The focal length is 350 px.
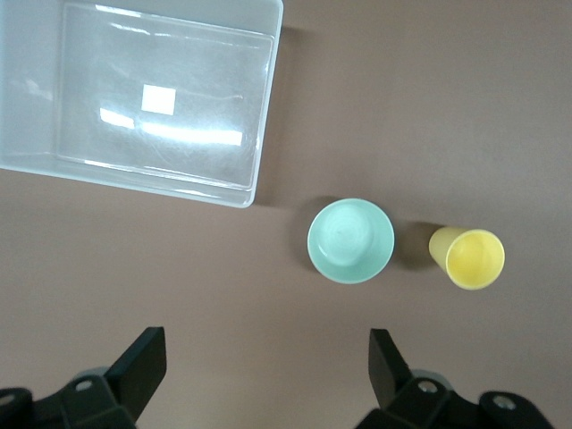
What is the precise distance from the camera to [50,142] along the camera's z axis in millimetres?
488

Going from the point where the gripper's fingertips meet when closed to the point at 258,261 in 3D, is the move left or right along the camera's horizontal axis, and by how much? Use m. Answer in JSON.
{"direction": "left", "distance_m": 0.035}

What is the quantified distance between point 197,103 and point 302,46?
0.17 m

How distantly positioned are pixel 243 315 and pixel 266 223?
0.15 meters

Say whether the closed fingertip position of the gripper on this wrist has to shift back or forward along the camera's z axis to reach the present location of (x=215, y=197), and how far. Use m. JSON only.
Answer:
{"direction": "forward", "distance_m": 0.260}

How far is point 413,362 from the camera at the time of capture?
544 millimetres

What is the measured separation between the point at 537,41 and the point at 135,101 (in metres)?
0.56

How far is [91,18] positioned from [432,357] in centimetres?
70.0

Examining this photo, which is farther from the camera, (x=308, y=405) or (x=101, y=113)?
(x=308, y=405)

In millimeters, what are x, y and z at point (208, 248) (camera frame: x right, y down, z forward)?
(-119, 44, 516)

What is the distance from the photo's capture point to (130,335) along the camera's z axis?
53.6cm

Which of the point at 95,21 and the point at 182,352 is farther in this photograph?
the point at 182,352

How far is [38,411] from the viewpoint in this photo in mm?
100

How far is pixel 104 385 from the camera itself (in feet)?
0.35

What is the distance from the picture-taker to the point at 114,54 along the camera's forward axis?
47.3cm

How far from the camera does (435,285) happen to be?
1.726 feet

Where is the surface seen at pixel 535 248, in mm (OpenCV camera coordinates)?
(372, 46, 518)

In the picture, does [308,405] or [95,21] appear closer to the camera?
[95,21]

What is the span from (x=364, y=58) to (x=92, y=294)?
528 millimetres

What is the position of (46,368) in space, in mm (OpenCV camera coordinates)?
(-384, 239, 545)

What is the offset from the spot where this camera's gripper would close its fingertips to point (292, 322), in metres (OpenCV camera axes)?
(0.016, 0.098, 0.370)

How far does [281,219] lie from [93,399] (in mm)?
418

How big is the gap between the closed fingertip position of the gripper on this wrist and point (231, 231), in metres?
0.36

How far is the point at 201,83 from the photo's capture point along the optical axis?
0.48 metres

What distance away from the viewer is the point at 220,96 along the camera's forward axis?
482 millimetres
